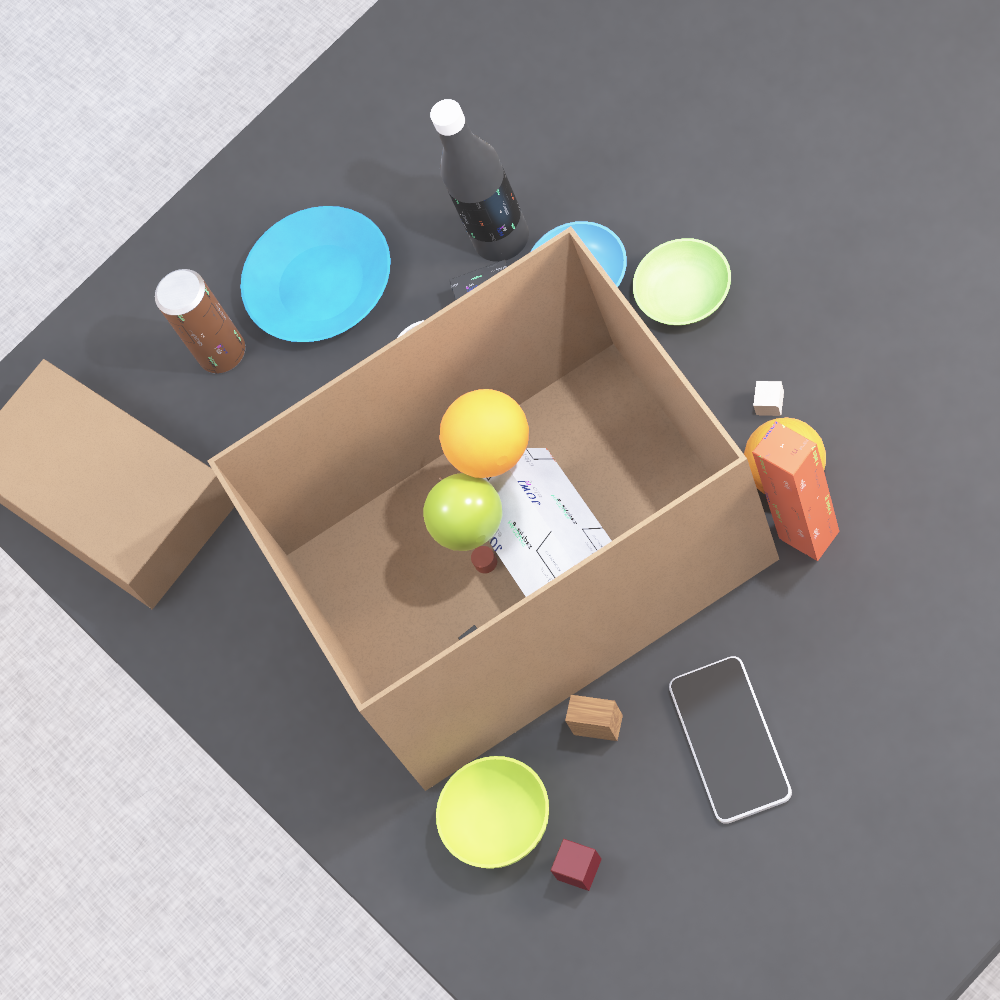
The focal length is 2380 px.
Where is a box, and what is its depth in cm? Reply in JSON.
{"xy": [796, 490], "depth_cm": 210.4}
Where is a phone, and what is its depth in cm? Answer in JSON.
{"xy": [730, 740], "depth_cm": 217.9}
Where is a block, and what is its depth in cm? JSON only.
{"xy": [768, 398], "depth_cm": 230.3}
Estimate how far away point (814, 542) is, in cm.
220.8
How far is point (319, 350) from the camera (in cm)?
247.2
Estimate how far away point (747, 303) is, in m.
2.377
